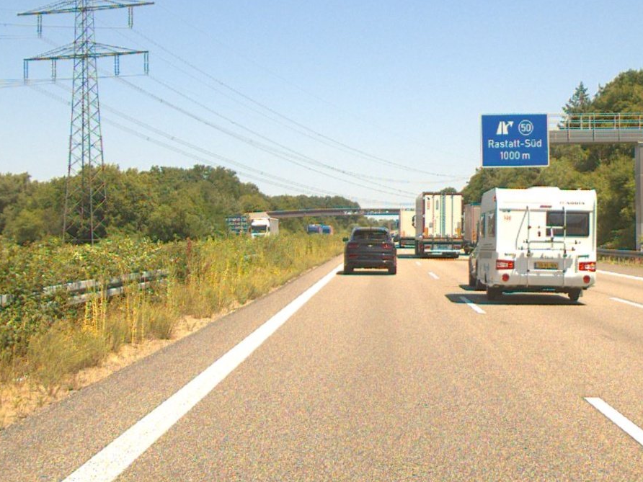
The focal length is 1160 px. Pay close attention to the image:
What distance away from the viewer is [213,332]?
17.8 m

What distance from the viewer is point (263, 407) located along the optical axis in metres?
10.2

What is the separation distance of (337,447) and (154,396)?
3077mm

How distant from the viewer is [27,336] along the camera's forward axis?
13.0 metres

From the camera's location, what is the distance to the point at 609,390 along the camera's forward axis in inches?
446

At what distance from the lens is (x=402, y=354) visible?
14.6 meters

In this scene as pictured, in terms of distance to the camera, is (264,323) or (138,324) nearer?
(138,324)

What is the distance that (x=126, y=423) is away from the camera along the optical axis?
9.46 metres

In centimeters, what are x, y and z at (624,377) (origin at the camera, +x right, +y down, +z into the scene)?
(325, 140, 1232)

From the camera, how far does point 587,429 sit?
903cm

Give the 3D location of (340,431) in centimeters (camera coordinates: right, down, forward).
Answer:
(15, 139, 895)

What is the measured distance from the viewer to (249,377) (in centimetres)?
1231

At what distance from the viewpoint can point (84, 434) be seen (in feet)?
29.2

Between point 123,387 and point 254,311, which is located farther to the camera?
point 254,311

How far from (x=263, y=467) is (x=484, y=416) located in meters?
2.71

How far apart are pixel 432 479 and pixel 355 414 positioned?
2691 millimetres

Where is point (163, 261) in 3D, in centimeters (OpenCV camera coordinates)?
(-316, 40, 2364)

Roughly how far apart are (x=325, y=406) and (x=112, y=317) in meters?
8.07

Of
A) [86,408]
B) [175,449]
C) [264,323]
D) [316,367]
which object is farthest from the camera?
[264,323]

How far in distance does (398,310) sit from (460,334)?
5.27 meters

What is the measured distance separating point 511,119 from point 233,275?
41672 mm

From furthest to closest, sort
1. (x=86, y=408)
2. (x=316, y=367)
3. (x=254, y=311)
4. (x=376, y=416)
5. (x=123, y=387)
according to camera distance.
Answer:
(x=254, y=311)
(x=316, y=367)
(x=123, y=387)
(x=86, y=408)
(x=376, y=416)

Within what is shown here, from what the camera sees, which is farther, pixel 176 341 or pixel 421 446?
pixel 176 341
